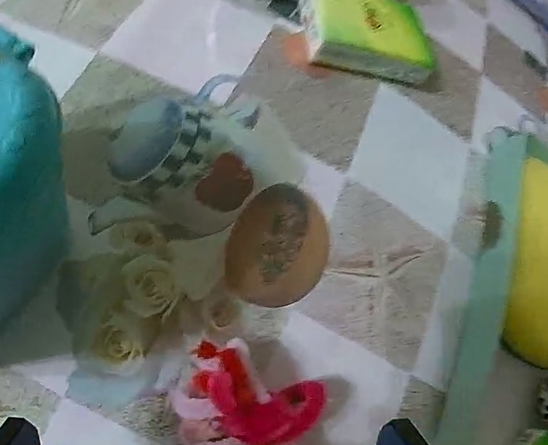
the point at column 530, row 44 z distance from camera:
30.7 centimeters
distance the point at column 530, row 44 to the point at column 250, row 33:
24.3 centimeters
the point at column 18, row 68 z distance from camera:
8.0 centimeters
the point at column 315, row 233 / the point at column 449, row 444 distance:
10.2 centimeters
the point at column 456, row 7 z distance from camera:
28.4 centimeters
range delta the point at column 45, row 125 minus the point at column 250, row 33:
-13.2 centimeters
